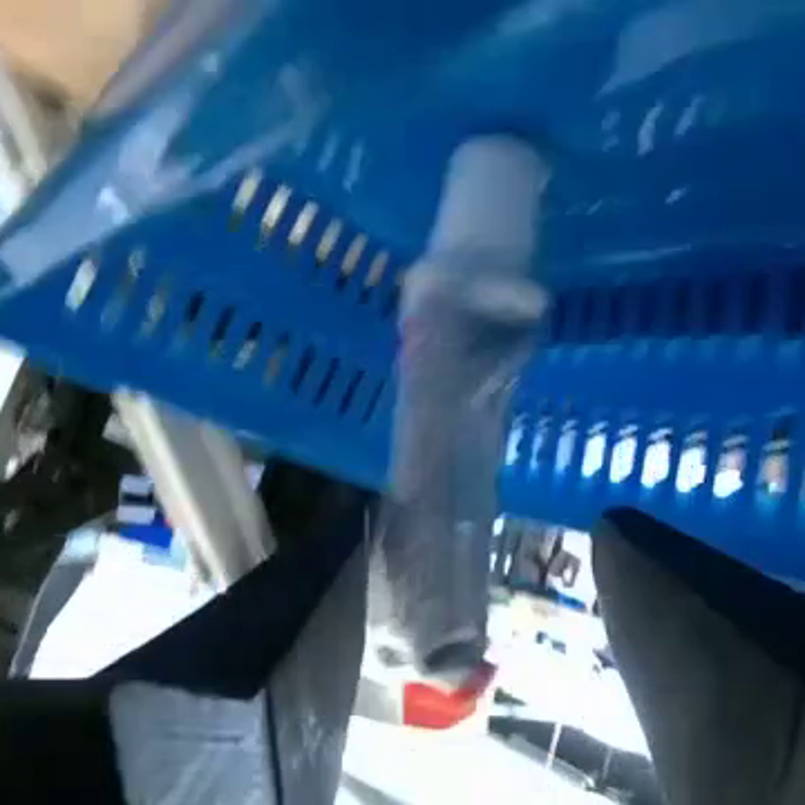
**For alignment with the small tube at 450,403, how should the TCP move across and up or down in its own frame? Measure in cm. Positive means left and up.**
[0.4, 2.0]

